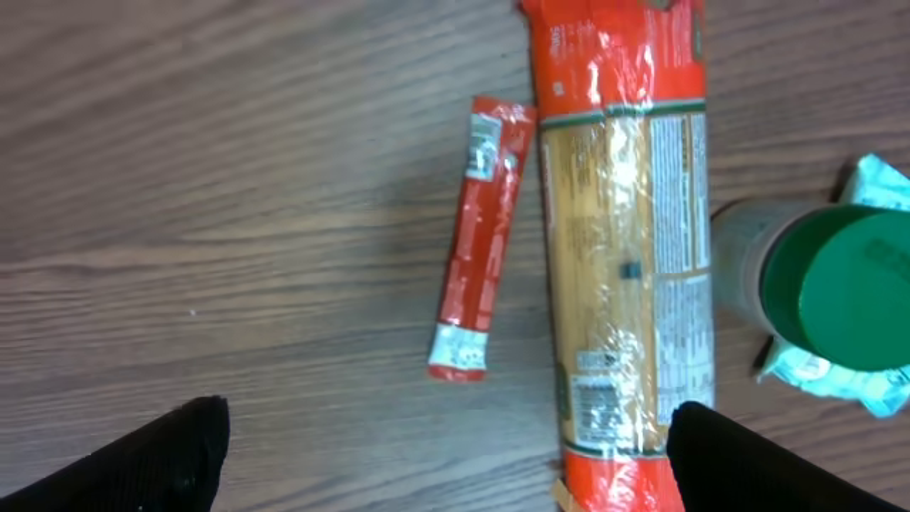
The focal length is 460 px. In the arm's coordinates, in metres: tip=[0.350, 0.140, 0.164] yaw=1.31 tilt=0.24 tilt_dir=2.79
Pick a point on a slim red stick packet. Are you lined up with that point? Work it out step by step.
Slim red stick packet: at (477, 256)
Where the gripper would land: (445, 261)
Error right in the image ≈ 0.016 m
Error up in the image ≈ 0.004 m
Image right, in the arm's axes = (cos(yaw), sin(yaw)) = (cos(1.31), sin(1.31)) = (0.258, 0.966)
Image up, in the arm's axes = (-sin(yaw), cos(yaw)) = (-0.966, 0.258)
Move = error right · image right + error up · image up = 0.016 · (0.258, 0.966) + 0.004 · (-0.966, 0.258) = (0.000, 0.016) m
Goal = tip + move = (0.350, 0.140) + (0.000, 0.016) = (0.350, 0.156) m
Distance to move = √(0.000² + 0.016²) = 0.016 m
Lined up (within 0.02 m)? 0.016 < 0.02, so yes
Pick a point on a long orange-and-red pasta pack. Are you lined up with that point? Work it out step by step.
Long orange-and-red pasta pack: at (624, 243)
Where the gripper would land: (445, 261)
Error right in the image ≈ 0.087 m
Error up in the image ≈ 0.016 m
Image right, in the arm's axes = (cos(yaw), sin(yaw)) = (cos(1.31), sin(1.31)) = (0.258, 0.966)
Image up, in the arm's axes = (-sin(yaw), cos(yaw)) = (-0.966, 0.258)
Move = error right · image right + error up · image up = 0.087 · (0.258, 0.966) + 0.016 · (-0.966, 0.258) = (0.007, 0.088) m
Goal = tip + move = (0.350, 0.140) + (0.007, 0.088) = (0.357, 0.228) m
Distance to move = √(0.007² + 0.088²) = 0.088 m
Lined up (within 0.02 m)? 0.088 ≥ 0.02, so no
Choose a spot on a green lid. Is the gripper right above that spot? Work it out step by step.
Green lid: at (839, 297)
Where the gripper would land: (445, 261)
Error right in the image ≈ 0.154 m
Error up in the image ≈ 0.003 m
Image right, in the arm's axes = (cos(yaw), sin(yaw)) = (cos(1.31), sin(1.31)) = (0.258, 0.966)
Image up, in the arm's axes = (-sin(yaw), cos(yaw)) = (-0.966, 0.258)
Move = error right · image right + error up · image up = 0.154 · (0.258, 0.966) + 0.003 · (-0.966, 0.258) = (0.037, 0.150) m
Goal = tip + move = (0.350, 0.140) + (0.037, 0.150) = (0.387, 0.290) m
Distance to move = √(0.037² + 0.150²) = 0.154 m
Lined up (within 0.02 m)? 0.154 ≥ 0.02, so no
